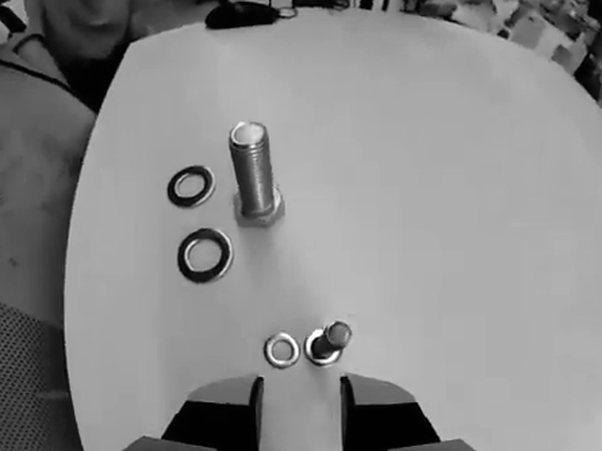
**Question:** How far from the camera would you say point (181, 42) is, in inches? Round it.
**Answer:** It's 13 inches away.

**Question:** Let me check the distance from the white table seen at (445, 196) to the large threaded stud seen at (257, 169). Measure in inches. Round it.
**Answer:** I'd say 6 inches.

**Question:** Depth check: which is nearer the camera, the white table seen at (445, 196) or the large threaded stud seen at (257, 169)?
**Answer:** The large threaded stud is closer to the camera.

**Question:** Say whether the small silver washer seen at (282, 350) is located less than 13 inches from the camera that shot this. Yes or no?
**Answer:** Yes.

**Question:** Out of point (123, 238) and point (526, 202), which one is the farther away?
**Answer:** Point (526, 202) is deeper.

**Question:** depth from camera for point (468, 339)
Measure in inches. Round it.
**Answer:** Somewhere near 6 inches.

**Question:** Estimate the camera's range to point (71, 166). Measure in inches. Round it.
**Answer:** 9 inches.

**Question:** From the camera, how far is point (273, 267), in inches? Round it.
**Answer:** Its depth is about 7 inches.

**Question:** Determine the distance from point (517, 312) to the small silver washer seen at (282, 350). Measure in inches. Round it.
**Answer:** Approximately 7 inches.

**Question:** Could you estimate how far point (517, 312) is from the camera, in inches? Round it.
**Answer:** Around 6 inches.

